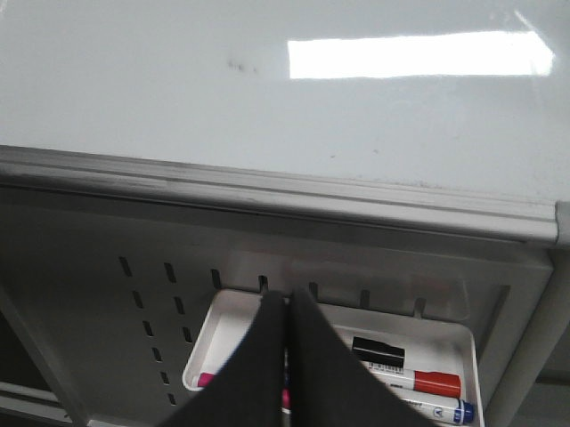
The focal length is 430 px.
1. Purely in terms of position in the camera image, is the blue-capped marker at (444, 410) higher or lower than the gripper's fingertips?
Lower
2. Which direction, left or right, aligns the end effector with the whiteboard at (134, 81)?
Left
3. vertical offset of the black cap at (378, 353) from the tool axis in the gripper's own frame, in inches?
Down by 5.8 in
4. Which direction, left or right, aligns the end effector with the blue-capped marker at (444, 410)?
Right
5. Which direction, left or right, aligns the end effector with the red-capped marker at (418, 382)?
Right
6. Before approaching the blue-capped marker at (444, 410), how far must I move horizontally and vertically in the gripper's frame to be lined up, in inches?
Right by 4.2 in, down by 6.4 in
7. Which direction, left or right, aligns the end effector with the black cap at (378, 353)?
Right
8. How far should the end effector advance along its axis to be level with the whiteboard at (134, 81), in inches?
Roughly 6.5 in
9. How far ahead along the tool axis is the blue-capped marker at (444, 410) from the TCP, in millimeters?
Roughly 127 mm
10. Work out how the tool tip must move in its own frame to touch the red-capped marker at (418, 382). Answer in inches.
Right by 3.6 in, down by 6.1 in, forward by 5.7 in
